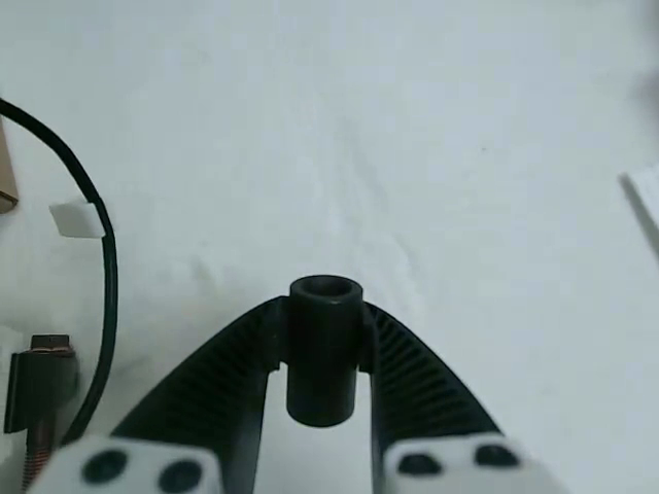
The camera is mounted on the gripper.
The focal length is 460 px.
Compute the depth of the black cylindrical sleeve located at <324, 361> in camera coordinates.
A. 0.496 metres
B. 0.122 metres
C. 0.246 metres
B
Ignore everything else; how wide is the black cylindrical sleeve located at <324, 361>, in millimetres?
19 millimetres
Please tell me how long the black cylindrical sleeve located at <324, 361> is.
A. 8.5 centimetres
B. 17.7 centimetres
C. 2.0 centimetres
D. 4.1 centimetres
D
